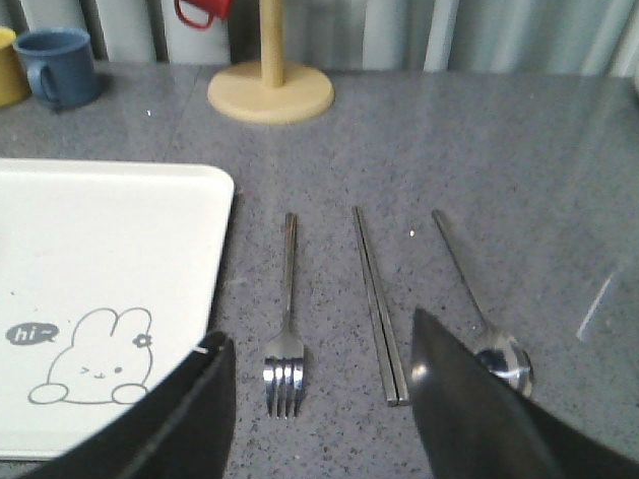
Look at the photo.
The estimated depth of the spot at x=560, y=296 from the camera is 37 centimetres.
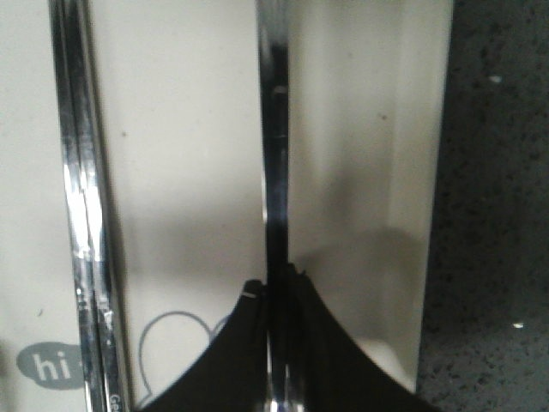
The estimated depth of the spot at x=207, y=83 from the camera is 12 centimetres.
